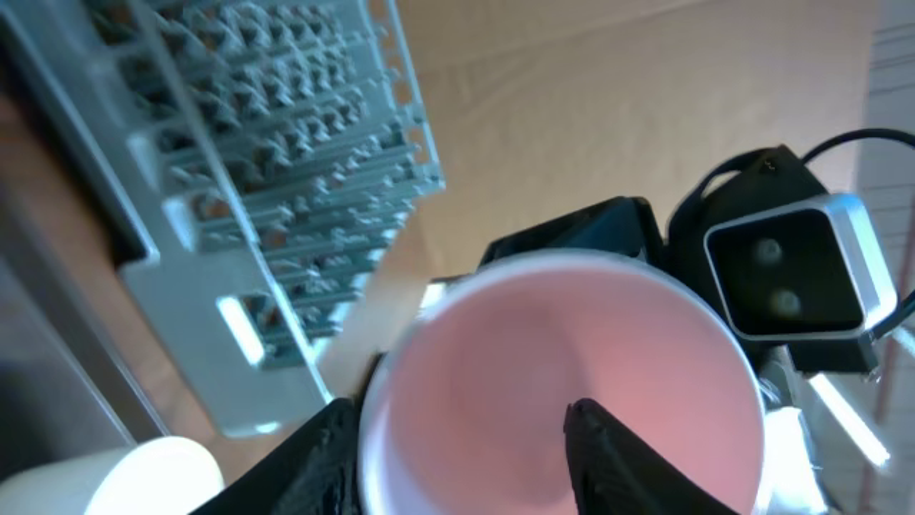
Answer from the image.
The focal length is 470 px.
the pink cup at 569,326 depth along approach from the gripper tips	3 centimetres
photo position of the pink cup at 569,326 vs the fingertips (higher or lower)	higher
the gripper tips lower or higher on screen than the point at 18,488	higher
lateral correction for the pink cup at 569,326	right
